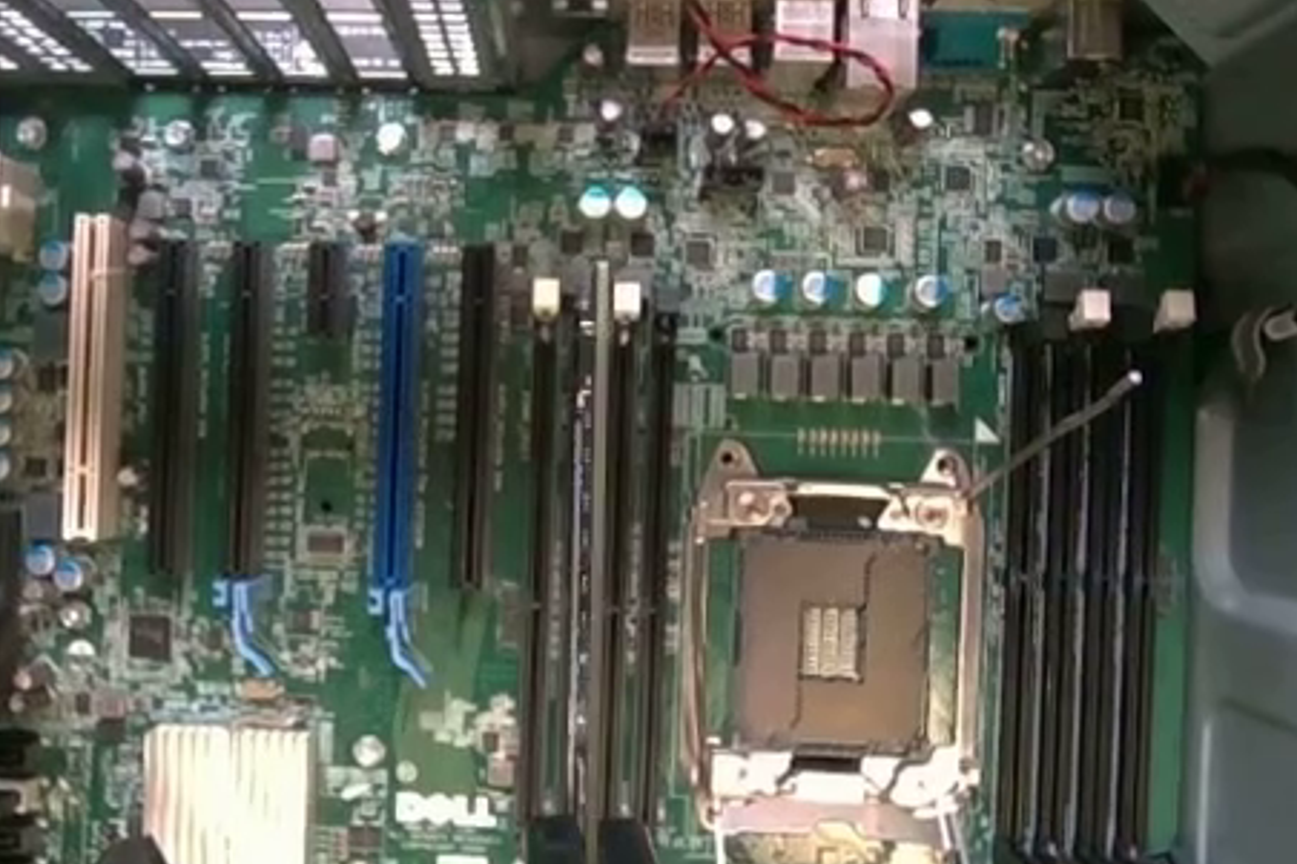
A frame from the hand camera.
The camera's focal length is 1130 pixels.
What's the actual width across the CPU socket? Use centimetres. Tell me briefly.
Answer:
Something like 7.7 centimetres.
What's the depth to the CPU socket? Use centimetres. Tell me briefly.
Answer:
Its depth is about 29.7 centimetres.
